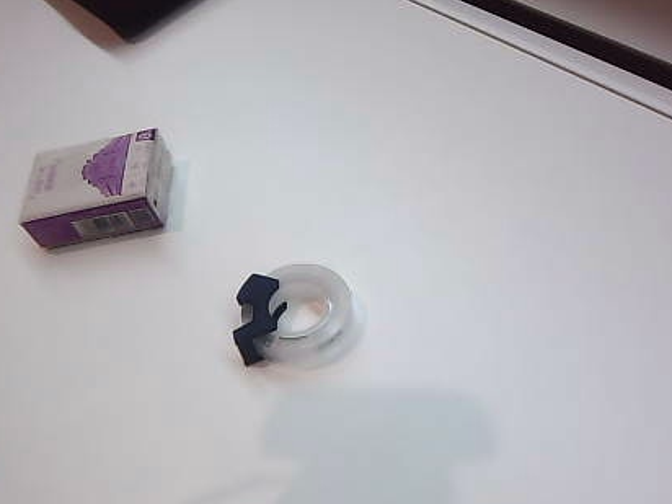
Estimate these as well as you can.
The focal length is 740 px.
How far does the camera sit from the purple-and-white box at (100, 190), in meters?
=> 0.389 meters
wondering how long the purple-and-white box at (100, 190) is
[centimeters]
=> 8.1 centimeters
